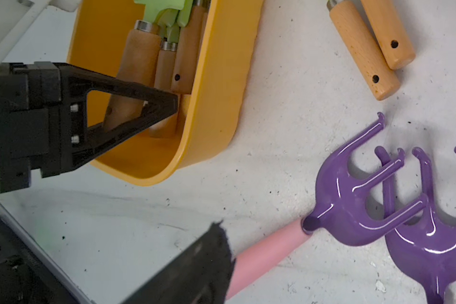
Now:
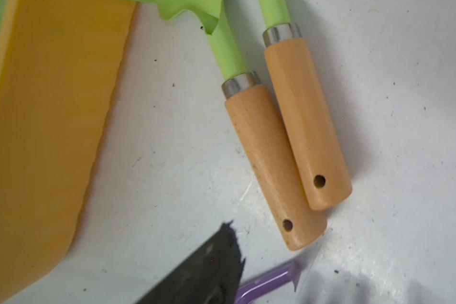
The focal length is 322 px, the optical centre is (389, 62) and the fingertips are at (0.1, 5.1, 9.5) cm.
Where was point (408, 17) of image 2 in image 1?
out of view
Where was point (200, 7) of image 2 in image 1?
out of view
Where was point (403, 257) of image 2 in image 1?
[455, 102]
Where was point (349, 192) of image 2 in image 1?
[413, 56]
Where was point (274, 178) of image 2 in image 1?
[364, 50]
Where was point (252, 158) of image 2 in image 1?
[349, 42]
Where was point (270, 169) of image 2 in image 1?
[361, 45]
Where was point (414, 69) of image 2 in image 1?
out of view
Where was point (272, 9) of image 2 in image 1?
out of view
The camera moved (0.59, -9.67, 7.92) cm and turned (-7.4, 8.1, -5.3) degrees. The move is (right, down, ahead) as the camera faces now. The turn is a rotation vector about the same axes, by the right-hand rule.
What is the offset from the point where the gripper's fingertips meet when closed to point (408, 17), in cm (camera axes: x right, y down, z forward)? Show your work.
Match in image 1: out of view, so can't triangulate
Depth by eye ≈ 17.0 cm
Right of the camera ≈ 1.0 cm
Down from the camera ≈ -2.2 cm
From the fingertips = (right, down, depth) - fingertips = (1.0, -2.2, 17.0) - (0.1, 5.1, 9.5) = (0.9, -7.3, 7.5) cm
Between the fingers? no
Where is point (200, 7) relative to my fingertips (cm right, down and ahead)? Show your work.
Match in image 1: out of view, so can't triangulate
Depth by eye ≈ 17.7 cm
Right of the camera ≈ -10.4 cm
Down from the camera ≈ -2.8 cm
From the fingertips = (right, down, depth) - fingertips = (-10.4, -2.8, 17.7) - (0.1, 5.1, 9.5) = (-10.5, -7.9, 8.2) cm
Between the fingers? no
